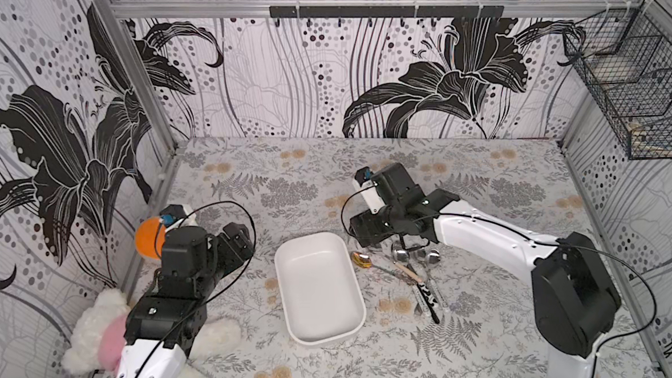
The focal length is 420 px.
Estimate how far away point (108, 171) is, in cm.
96.7
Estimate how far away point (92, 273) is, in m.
0.907
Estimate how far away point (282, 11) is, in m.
0.932
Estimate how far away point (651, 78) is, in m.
0.914
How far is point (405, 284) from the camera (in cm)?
94.4
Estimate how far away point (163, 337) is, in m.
0.504
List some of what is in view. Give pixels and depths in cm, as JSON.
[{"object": "white rectangular storage box", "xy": [321, 289], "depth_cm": 94.0}, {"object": "black bar on rail", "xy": [276, 12], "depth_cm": 92.5}, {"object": "black wire basket", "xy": [651, 79], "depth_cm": 91.1}, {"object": "white pink plush toy", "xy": [101, 333], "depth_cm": 77.8}]
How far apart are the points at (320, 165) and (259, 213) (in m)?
0.225
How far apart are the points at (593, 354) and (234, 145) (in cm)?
101.4
